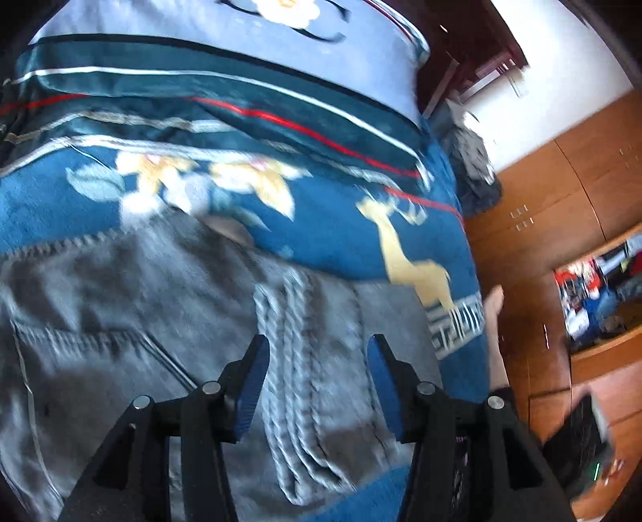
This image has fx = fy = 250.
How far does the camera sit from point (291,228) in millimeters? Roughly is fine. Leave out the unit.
215
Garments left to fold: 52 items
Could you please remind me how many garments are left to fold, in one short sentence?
There are 52 items left to fold.
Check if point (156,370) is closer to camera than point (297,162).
yes
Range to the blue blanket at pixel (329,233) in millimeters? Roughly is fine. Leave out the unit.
235
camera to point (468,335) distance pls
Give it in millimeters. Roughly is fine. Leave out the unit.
331
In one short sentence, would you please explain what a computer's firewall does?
A firewall monitors network traffic and blocks connections that its rules don't allow.
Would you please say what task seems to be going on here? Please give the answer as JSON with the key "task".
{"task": "handling or folding clothing on a bed"}
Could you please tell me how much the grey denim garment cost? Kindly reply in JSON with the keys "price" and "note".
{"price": null, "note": "The photo doesn't show what the garment cost, so I can't tell."}
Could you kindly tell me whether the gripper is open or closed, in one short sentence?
The gripper is open, with its two jaws apart.
